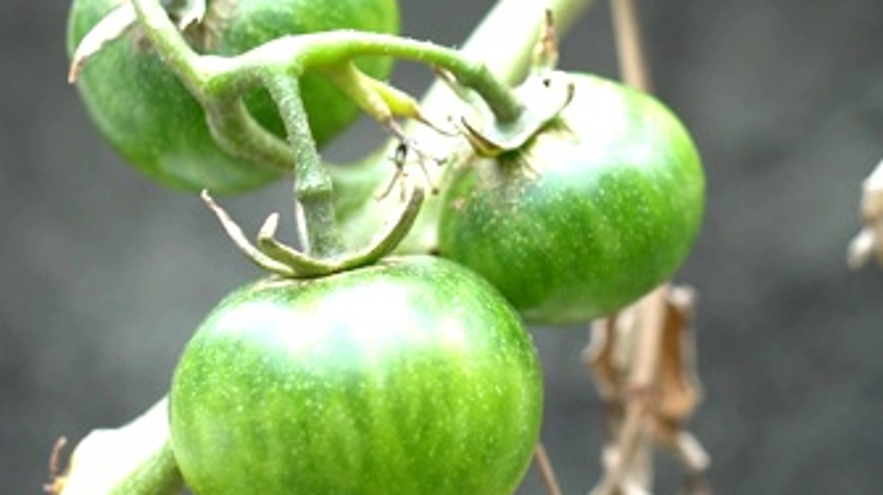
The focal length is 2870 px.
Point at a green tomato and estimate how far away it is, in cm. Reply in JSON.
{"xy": [357, 412], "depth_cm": 31.8}
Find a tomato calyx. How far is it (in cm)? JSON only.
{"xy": [314, 261], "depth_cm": 32.4}
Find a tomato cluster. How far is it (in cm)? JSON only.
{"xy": [391, 333], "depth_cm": 31.9}
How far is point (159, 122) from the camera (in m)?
0.364
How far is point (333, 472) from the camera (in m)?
0.318
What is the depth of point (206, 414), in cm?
31.8
